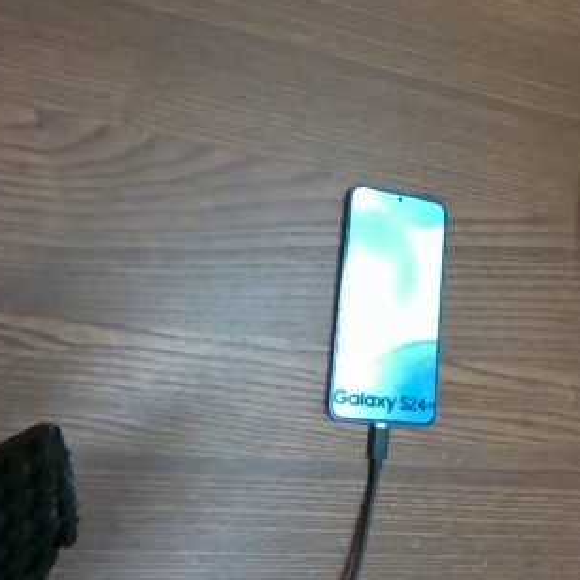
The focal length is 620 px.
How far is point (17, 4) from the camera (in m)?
0.379
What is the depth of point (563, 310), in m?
0.483
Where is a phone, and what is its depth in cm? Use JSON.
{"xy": [393, 248], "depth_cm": 42.9}
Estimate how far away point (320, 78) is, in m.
0.448
